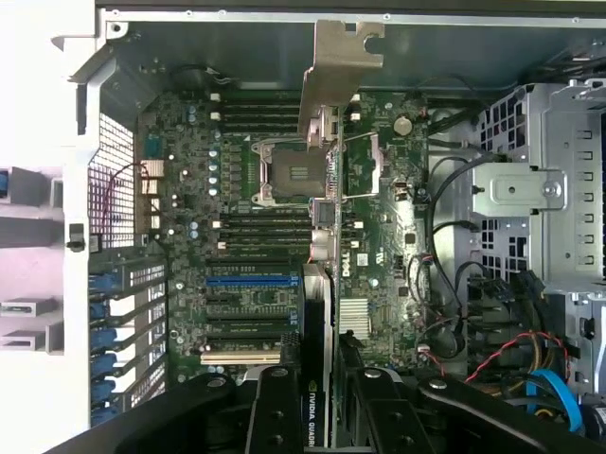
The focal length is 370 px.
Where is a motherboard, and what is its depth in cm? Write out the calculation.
Pixel: (244, 193)
Edge pixels: (162, 238), (425, 227)
Apparent size = sqrt((425 - 162)**2 + (238 - 227)**2) = 263 px
True size ~ 28.6 cm
Depth = focal length * true size / apparent size = 370 * 28.6 / 263 = 40.2 cm
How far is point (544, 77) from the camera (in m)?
0.35
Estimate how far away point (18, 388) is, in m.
0.41
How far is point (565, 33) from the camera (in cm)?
28.0
